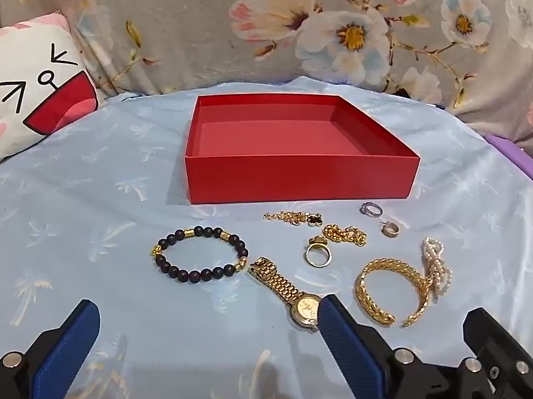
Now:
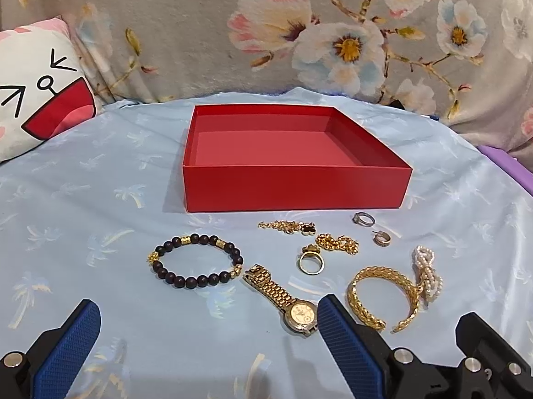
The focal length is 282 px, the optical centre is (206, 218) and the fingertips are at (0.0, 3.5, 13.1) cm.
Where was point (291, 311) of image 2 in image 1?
[298, 305]
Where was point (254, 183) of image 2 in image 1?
[259, 173]
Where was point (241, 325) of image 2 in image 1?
[246, 319]
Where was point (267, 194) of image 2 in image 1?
[272, 183]
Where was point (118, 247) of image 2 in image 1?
[120, 240]
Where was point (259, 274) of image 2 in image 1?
[265, 267]
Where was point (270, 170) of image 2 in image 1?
[276, 159]
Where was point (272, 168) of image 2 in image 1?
[277, 157]
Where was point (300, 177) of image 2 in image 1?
[306, 165]
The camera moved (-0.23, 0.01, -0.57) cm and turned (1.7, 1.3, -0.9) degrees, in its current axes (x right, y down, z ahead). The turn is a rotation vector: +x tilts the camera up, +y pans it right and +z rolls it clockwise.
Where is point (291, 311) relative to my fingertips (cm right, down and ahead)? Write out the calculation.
In image 1: (298, 305)
Lens distortion: small
Without the rotation = (298, 305) rotated by (-1.7, -1.3, 0.9) degrees = (290, 315)
Parallax in y = 315 − 311 = 4 px, too small to triangulate
Depth by eye ≈ 16.6 cm
Right of the camera ≈ 5.4 cm
Down from the camera ≈ 5.9 cm
Offset = (right, down, depth) − fingertips = (5.4, 5.9, 16.6) − (0.0, 3.5, 13.1) = (5.4, 2.4, 3.5) cm
Between the fingers? no
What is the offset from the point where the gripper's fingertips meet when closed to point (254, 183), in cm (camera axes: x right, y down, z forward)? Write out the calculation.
In image 1: (259, 173)
Lens distortion: small
Without the rotation = (259, 173) rotated by (-1.7, -1.3, 0.9) degrees = (253, 182)
Parallax in x = 253 − 254 = -1 px, too small to triangulate
Depth by eye ≈ 25.1 cm
Right of the camera ≈ 4.4 cm
Down from the camera ≈ -3.2 cm
Offset = (right, down, depth) − fingertips = (4.4, -3.2, 25.1) − (0.0, 3.5, 13.1) = (4.4, -6.7, 12.0) cm
Between the fingers? no
